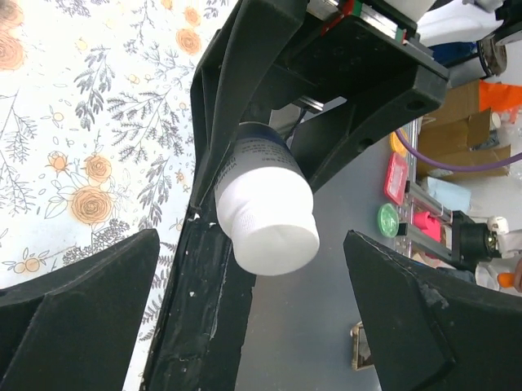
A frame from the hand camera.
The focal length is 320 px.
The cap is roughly 38 mm across.
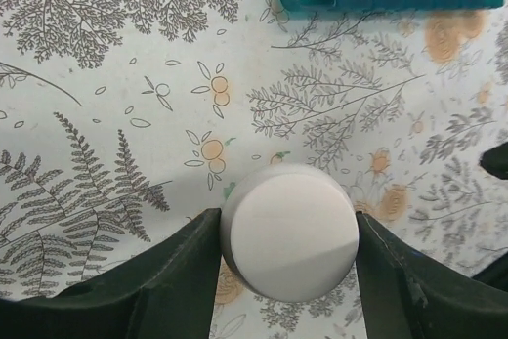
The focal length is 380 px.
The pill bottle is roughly 44 mm across.
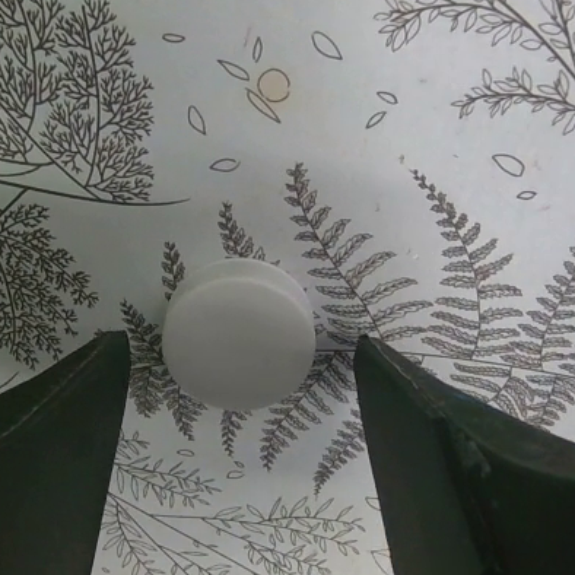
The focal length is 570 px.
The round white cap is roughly 38 mm across.
